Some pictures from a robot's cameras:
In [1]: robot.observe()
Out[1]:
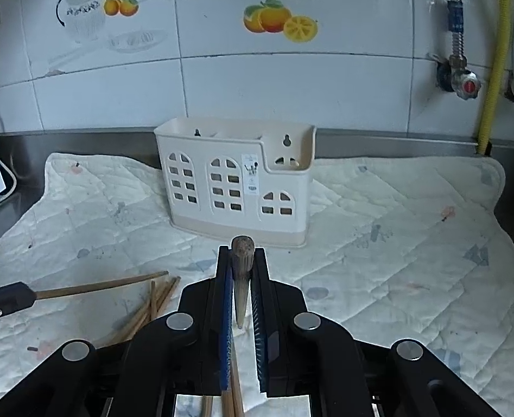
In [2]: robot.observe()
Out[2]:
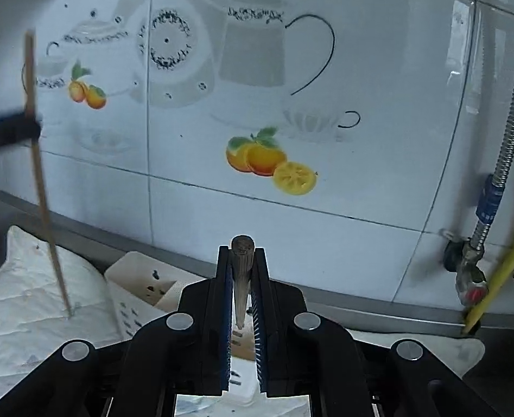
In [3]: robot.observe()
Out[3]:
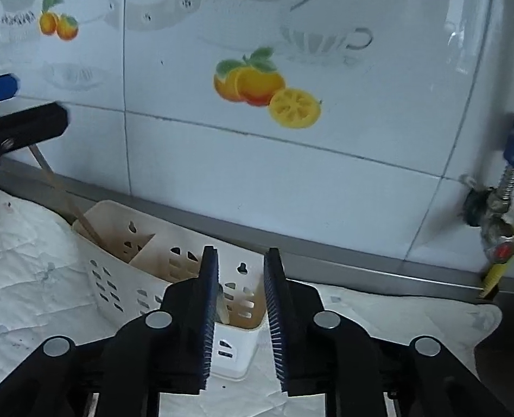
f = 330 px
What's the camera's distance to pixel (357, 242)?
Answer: Approximately 13.8 inches.
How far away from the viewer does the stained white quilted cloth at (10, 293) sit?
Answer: Approximately 13.7 inches.
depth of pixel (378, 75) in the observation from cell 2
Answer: Approximately 11.0 inches.
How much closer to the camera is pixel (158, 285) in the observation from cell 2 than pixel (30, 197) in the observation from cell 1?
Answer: 7.3 inches.
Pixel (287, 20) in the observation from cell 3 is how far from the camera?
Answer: Approximately 9.5 inches.
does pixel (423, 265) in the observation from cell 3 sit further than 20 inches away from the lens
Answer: No.
